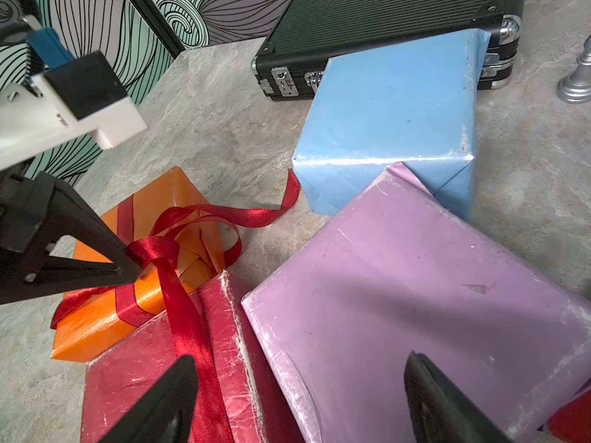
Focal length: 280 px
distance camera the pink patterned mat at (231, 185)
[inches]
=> I don't see the pink patterned mat anywhere in the frame.
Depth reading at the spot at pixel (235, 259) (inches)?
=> Around 12.2 in.
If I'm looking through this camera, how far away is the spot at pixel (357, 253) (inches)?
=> Around 6.9 in.
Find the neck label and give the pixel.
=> I can't answer that: there isn't a neck label in the photo.
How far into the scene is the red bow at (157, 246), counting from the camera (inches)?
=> Around 8.4 in.
